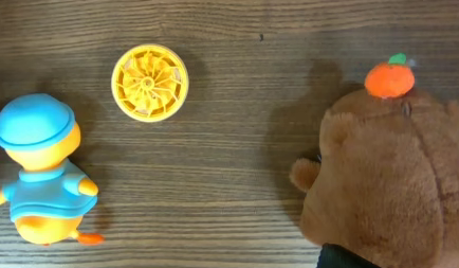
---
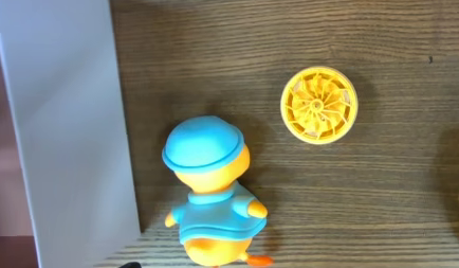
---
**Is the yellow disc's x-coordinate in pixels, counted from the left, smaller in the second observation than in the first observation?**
No

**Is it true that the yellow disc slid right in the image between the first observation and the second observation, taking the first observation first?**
Yes

